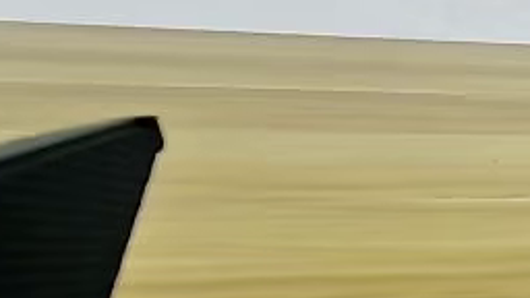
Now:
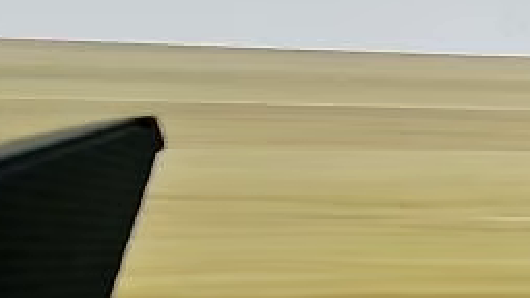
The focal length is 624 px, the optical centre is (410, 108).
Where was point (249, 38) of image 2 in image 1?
[188, 19]
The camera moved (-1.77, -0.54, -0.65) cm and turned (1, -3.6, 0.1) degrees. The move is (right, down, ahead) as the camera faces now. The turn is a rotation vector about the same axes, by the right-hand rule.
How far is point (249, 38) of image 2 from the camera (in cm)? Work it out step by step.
Match in image 1: (188, 19)
Lens distortion: small
Corrected for the turn = (188, 19) rotated by (-1, 3.6, -0.1) degrees = (232, 32)
Disparity in x = 232 − 249 = -17 px
Pixels from centre = 232 − 410 = -178 px
Depth = (focal length × move right − pixels from centre × move ahead) ÷ disparity = (624 × (-1.77) − (-178) × (-0.65)) ÷ (-17) = (-1104.48 − 115.7) ÷ (-17) = -1220.18 ÷ (-17) = 71.8 cm
